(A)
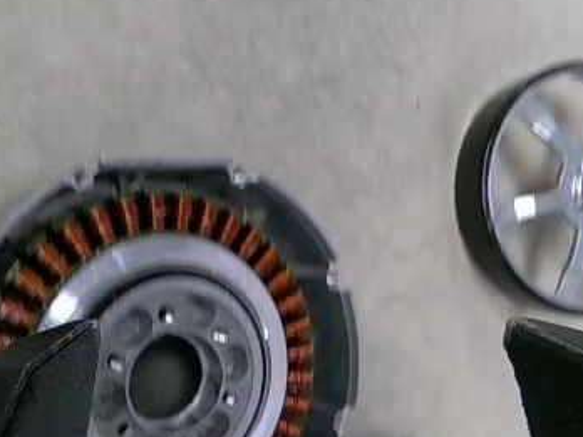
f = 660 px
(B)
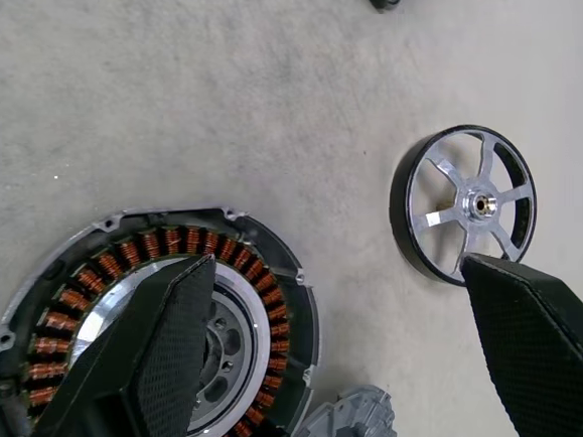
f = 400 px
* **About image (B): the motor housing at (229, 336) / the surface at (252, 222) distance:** 4 cm.
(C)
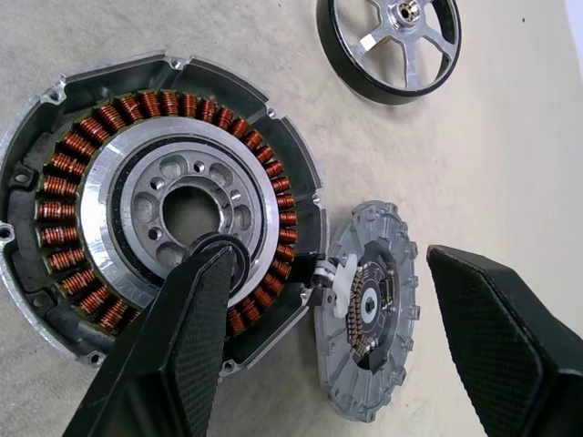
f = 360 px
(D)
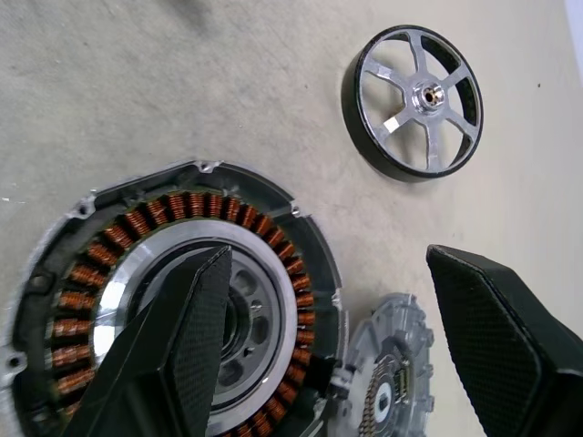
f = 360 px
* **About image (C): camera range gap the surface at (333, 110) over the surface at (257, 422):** 5 cm.
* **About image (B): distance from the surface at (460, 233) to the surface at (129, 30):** 19 cm.
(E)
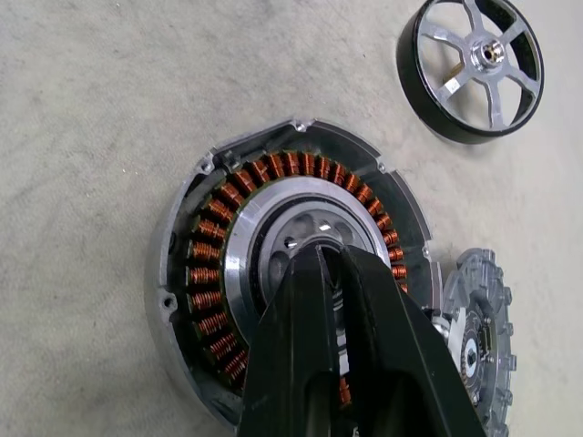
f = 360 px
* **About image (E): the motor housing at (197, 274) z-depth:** 9 cm.
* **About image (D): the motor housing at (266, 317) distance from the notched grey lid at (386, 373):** 7 cm.
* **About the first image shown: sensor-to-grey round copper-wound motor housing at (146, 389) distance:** 13 cm.
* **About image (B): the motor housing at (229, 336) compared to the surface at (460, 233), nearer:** The motor housing at (229, 336).
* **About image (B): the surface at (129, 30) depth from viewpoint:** 12 cm.
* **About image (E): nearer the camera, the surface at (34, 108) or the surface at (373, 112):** The surface at (34, 108).
